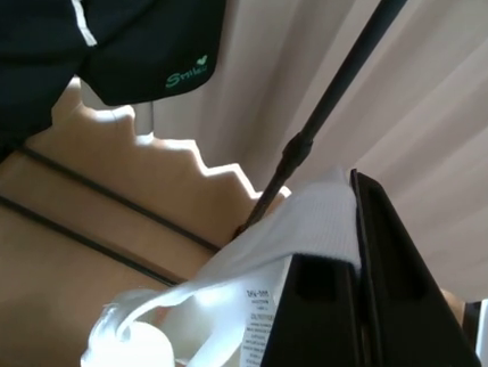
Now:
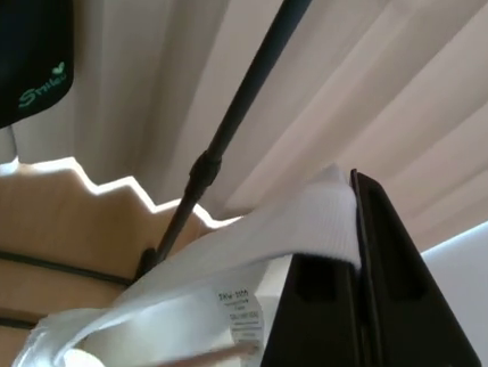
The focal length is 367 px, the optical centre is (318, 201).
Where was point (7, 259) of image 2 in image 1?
[133, 210]
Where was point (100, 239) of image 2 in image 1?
[205, 210]
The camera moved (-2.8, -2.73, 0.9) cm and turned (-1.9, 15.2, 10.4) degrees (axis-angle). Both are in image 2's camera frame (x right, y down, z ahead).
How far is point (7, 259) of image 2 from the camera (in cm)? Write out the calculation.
Match in image 1: (133, 210)
Lens distortion: too large to triangulate
Depth ≈ 94.4 cm
